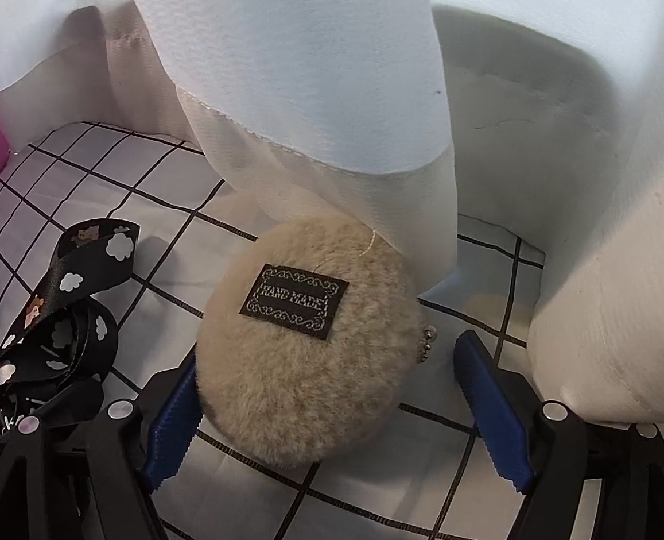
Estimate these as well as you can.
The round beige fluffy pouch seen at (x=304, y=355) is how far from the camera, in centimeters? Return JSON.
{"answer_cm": 8}
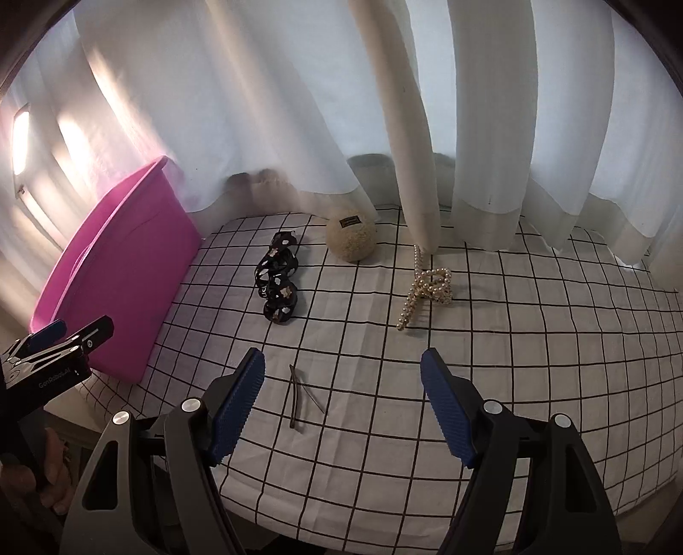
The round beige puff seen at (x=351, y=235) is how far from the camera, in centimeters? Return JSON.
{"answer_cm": 31}
